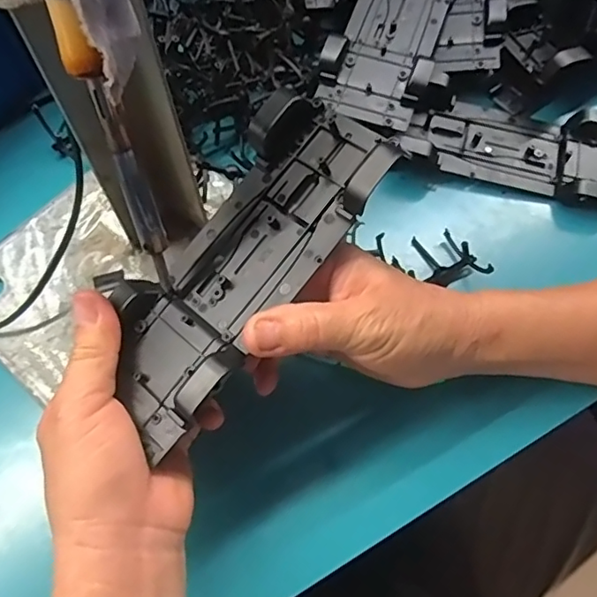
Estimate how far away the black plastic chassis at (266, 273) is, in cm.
28.0
